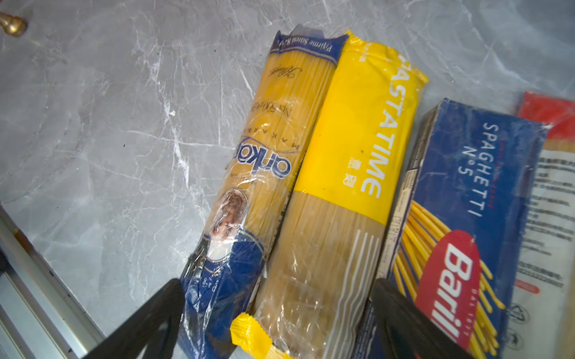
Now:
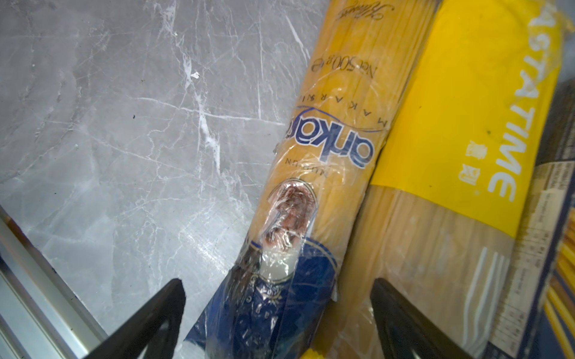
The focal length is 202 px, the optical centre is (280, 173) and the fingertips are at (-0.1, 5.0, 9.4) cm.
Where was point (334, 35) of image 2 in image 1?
[266, 87]
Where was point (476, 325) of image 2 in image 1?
[352, 286]
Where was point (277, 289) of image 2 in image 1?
[218, 265]
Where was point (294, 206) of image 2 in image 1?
[232, 206]
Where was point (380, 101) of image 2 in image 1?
[294, 132]
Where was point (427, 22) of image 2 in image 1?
[327, 78]
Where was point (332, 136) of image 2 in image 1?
[260, 157]
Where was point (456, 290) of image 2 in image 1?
[340, 261]
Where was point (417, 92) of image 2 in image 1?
[320, 125]
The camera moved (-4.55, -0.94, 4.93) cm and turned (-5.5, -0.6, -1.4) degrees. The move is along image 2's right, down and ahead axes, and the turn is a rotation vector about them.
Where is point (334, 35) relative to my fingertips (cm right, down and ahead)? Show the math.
In image 1: (266, 87)
Lens distortion: small
Without the rotation = (266, 87) rotated by (5.5, 0.6, 1.4) degrees = (270, 63)
Parallax in x = 270 - 334 = -64 px
Pixels from centre = 270 - 280 = -10 px
Depth = (focal length * move right - pixels from centre * move ahead) / parallax = (202 * (-4.55) - (-10) * 4.93) / (-64) = (-919.1 - (-49.3)) / (-64) = -869.8 / (-64) = 13.6 cm
Right of the camera ~ 3.7 cm
Down from the camera ~ -8.8 cm
Offset = (right, down, depth) - fingertips = (3.7, -8.8, 13.6) - (-0.1, 5.0, 9.4) = (3.8, -13.8, 4.2) cm
Would the fingertips close on that exact spot? no
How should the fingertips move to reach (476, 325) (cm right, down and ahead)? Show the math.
In image 1: (352, 286)
Lens distortion: small
Without the rotation = (352, 286) rotated by (5.5, 0.6, 1.4) degrees = (348, 264)
Parallax in x = 348 - 476 = -128 px
Pixels from centre = 348 - 280 = 68 px
Depth = (focal length * move right - pixels from centre * move ahead) / parallax = (202 * (-4.55) - 68 * 4.93) / (-128) = (-919.1 - 335.24) / (-128) = -1254.34 / (-128) = 9.8 cm
Right of the camera ~ 9.5 cm
Down from the camera ~ 6.9 cm
Offset = (right, down, depth) - fingertips = (9.5, 6.9, 9.8) - (-0.1, 5.0, 9.4) = (9.6, 1.9, 0.4) cm
Would the fingertips close on that exact spot? no
